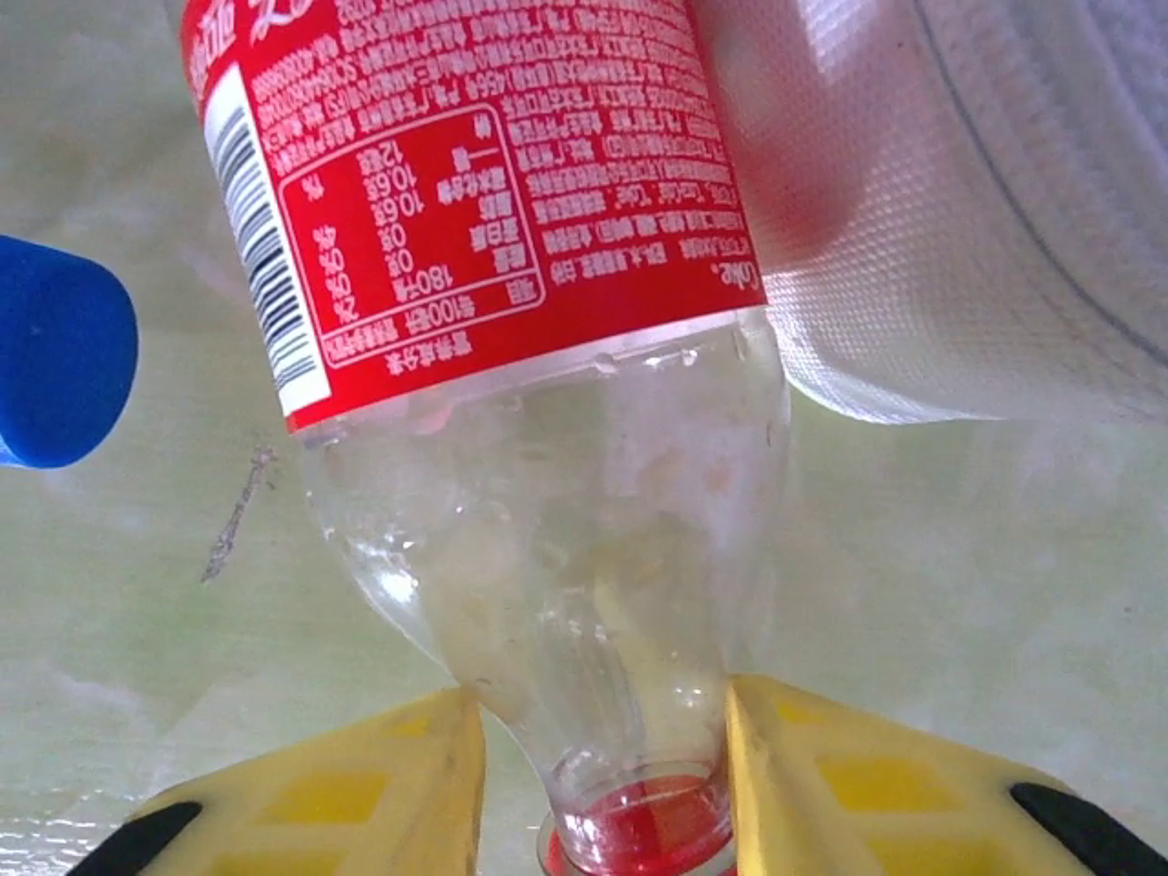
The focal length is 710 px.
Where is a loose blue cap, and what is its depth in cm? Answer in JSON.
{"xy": [55, 347], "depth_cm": 9.3}
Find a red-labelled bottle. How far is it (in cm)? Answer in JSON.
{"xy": [493, 238], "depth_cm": 6.8}
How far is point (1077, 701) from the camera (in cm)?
14.6
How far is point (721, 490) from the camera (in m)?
0.08
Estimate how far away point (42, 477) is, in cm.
12.7
